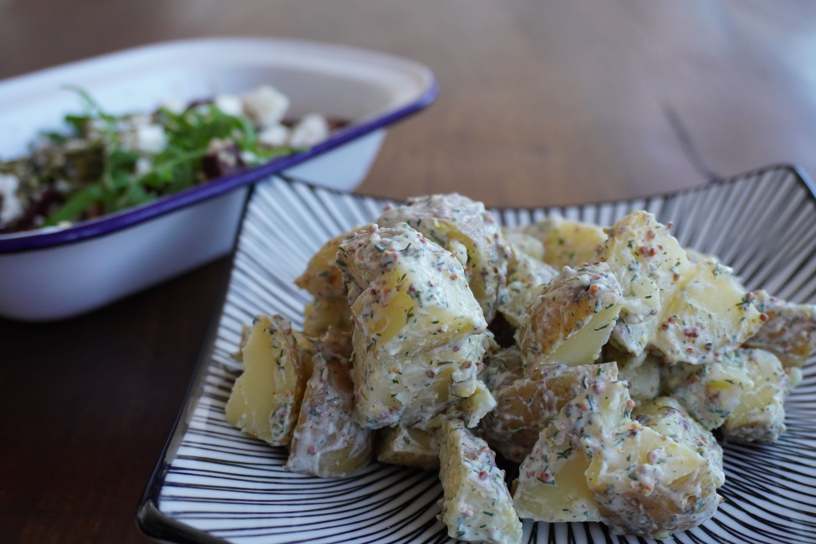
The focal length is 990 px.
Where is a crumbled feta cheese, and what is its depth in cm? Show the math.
Location: (265, 105)
Endpoints: (243, 102), (288, 108)
Apparent size = √((288 − 243)² + (108 − 102)²) = 45 px
True size ≈ 2.3 cm
Distance from the camera = focal length × true size ÷ apparent size = 990 × 2.3 ÷ 45 = 50.6 cm
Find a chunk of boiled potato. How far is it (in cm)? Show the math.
Location: (405, 292)
Endpoints: (345, 241), (464, 337)
Apparent size = √((464 − 345)² + (337 − 241)²) = 153 px
True size ≈ 4.1 cm
Distance from the camera = focal length × true size ÷ apparent size = 990 × 4.1 ÷ 153 = 26.5 cm
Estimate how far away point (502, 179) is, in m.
0.518
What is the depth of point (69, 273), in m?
0.361
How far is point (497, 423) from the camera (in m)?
0.289
